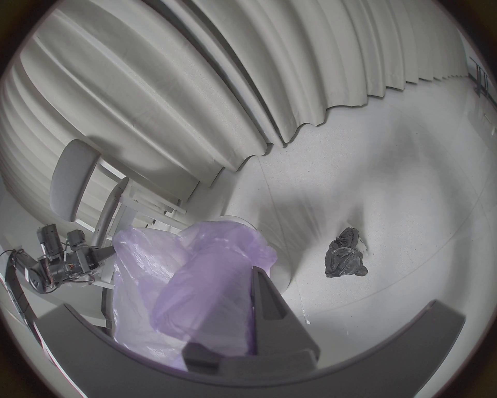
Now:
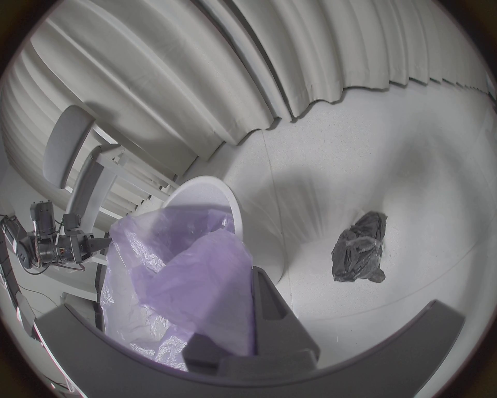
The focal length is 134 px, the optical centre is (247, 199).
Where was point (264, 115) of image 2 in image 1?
[259, 143]
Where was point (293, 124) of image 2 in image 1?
[284, 149]
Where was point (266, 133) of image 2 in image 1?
[262, 159]
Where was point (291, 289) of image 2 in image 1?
[298, 291]
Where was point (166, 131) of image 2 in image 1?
[169, 162]
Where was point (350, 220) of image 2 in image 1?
[337, 231]
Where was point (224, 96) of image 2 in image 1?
[222, 129]
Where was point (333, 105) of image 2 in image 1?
[318, 127]
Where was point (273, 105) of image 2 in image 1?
[266, 133]
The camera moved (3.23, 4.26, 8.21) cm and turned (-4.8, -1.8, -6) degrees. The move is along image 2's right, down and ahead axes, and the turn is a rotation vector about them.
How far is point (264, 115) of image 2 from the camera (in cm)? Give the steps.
In image 1: (259, 143)
Lens distortion: too large to triangulate
Estimated depth ≈ 50.9 cm
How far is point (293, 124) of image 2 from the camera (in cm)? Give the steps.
In image 1: (284, 149)
Lens distortion: too large to triangulate
Estimated depth ≈ 51.8 cm
